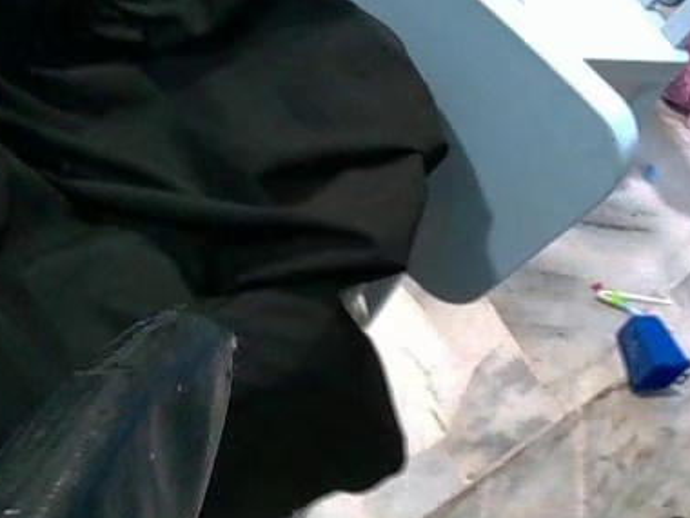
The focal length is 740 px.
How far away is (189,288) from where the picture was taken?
33.2cm

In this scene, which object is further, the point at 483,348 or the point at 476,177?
the point at 483,348

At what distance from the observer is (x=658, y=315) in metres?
1.245

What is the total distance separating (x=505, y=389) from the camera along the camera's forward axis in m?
1.074

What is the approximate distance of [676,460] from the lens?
1.094 metres

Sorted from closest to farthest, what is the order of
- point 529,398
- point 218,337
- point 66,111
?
point 218,337
point 66,111
point 529,398

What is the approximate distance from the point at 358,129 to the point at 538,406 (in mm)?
812

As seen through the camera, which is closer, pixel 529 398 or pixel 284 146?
pixel 284 146

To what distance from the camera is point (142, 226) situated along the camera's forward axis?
34.2cm

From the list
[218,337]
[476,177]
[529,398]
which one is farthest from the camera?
[529,398]

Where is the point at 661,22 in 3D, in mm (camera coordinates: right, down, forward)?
(535, -398, 1193)

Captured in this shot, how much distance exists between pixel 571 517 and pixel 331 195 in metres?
0.825

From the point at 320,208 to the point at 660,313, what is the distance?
1082mm

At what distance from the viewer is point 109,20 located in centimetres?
40.1

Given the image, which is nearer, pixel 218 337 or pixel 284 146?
pixel 218 337

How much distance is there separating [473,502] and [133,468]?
38.27 inches

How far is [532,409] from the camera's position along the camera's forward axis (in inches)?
42.12

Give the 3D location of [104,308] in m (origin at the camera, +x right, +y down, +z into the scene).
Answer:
(-0.096, 0.020, 0.301)

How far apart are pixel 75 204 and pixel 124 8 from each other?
123 mm

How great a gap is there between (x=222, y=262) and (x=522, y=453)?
80.8cm

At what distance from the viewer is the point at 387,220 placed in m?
0.338

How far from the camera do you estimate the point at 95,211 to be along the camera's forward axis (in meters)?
0.342

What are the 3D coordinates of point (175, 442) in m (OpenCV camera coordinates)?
(-0.018, 0.020, 0.079)
